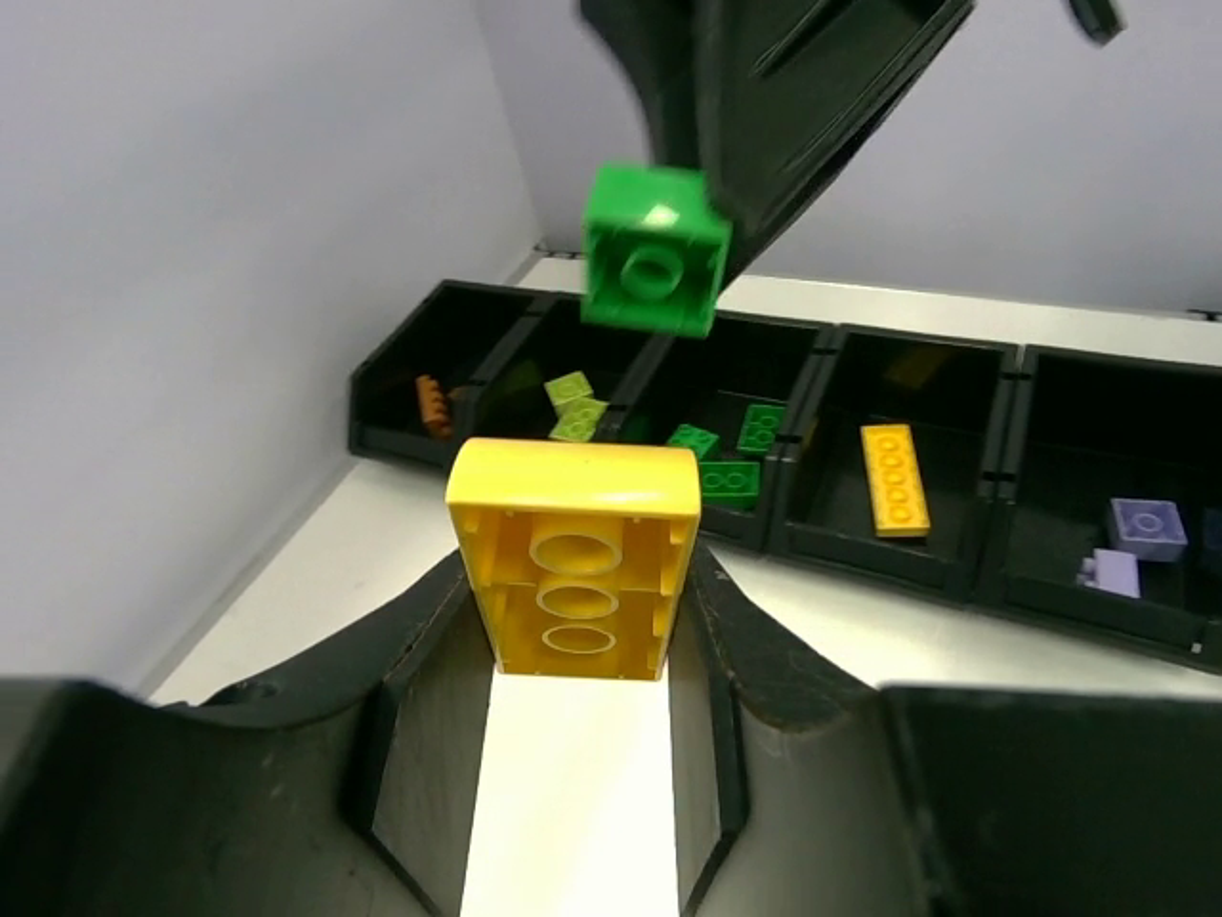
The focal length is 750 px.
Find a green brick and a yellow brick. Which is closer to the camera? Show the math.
Green brick: pixel (655, 243), depth ≈ 16.2 cm
Yellow brick: pixel (898, 495), depth ≈ 49.5 cm
Comparison: 16.2 < 49.5
Closer to the camera: green brick
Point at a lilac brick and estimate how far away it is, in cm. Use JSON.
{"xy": [1142, 526], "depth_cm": 43.3}
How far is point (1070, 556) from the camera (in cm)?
45.2
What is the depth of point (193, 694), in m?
0.517
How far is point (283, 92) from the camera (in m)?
0.556
